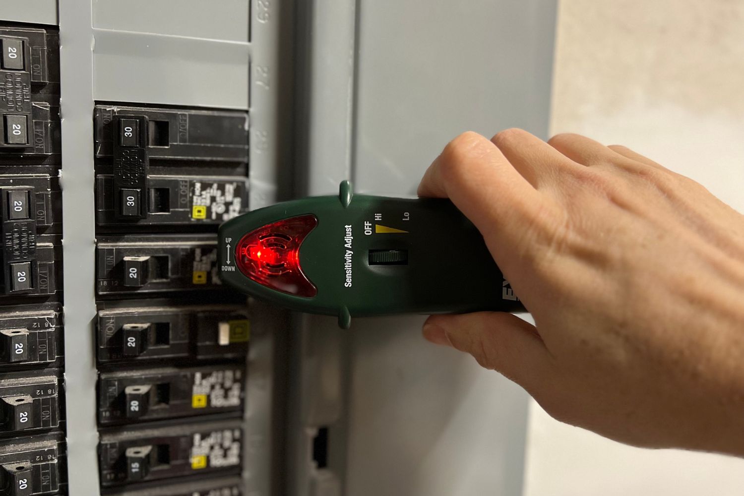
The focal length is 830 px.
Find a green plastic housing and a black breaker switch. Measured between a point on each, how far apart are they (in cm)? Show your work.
Green plastic housing: pixel (379, 283), depth ≈ 29.1 cm
Black breaker switch: pixel (130, 166), depth ≈ 29.7 cm
Difference in the image plane ≈ 9.9 cm
Depth difference = 29.7 − 29.1 = 0.6 cm
Straight-line distance = √(difference in the image plane² + depth difference²) = √(9.9² + 0.6²) = 9.9 cm
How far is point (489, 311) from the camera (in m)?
0.30
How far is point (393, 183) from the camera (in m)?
0.32
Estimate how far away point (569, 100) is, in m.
0.39
